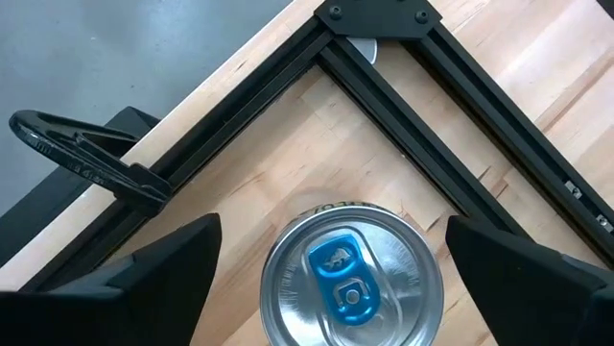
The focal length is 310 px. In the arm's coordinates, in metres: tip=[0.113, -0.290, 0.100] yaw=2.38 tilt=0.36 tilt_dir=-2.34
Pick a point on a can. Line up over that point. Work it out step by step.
Can: pixel (350, 279)
Spot straight below the gripper: (343, 225)
Error right in the image ~ 0.001 m
Error up in the image ~ -0.013 m
Image right, in the arm's axes = (cos(yaw), sin(yaw)) = (cos(2.38), sin(2.38)) = (-0.724, 0.690)
Image up, in the arm's axes = (-sin(yaw), cos(yaw)) = (-0.690, -0.724)
Move = error right * image right + error up * image up = 0.001 * (-0.724, 0.690) + (-0.013) * (-0.690, -0.724) = (0.008, 0.010) m
Target = tip + move = (0.113, -0.290) + (0.008, 0.010) = (0.121, -0.280) m
Distance to move = sqrt(0.008**2 + 0.010**2) = 0.013 m
Already lined up (within 0.02 m)? 0.013 < 0.02, so yes
